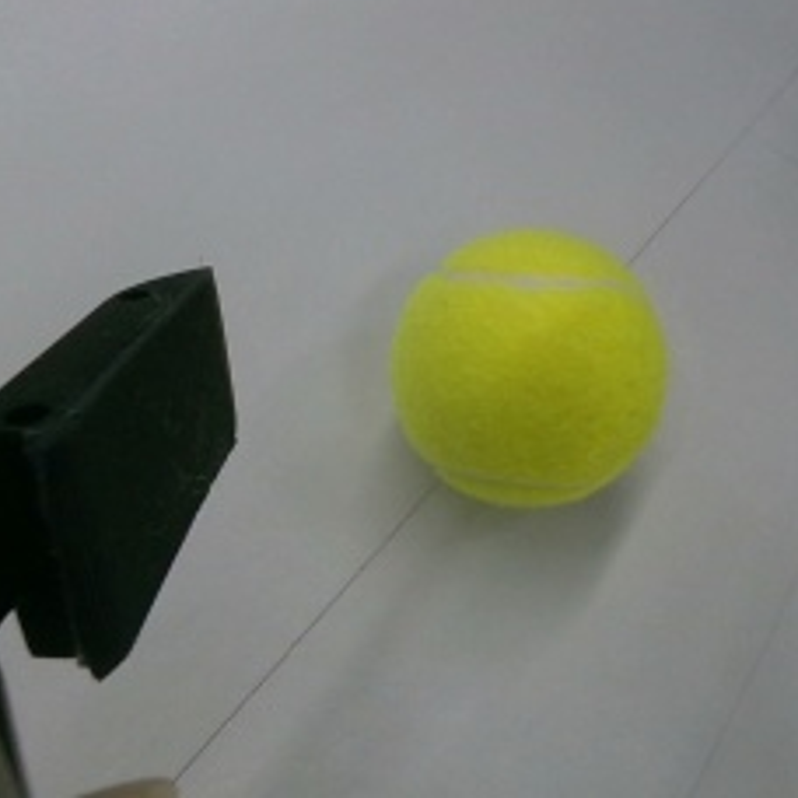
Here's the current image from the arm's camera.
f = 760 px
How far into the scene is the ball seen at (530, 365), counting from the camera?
15.7 centimetres.
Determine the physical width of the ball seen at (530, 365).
6.2 centimetres.
